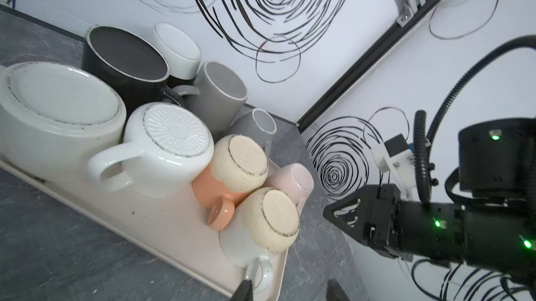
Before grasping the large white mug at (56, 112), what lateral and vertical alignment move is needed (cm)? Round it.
20 centimeters left; 5 centimeters up.
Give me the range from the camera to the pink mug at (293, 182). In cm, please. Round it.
~33 centimeters.
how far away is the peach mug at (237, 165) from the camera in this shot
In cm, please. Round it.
~27 centimeters.
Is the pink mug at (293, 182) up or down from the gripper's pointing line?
Down.
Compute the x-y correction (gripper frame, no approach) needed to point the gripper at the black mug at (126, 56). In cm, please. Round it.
18 centimeters left; 9 centimeters up.
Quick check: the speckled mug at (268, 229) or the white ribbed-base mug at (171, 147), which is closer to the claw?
The speckled mug.
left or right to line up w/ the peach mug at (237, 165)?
Left.
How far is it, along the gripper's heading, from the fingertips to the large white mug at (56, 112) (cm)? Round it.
~12 centimeters.
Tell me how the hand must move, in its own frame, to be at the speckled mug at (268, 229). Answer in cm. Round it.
2 centimeters left; 8 centimeters down; 13 centimeters forward.
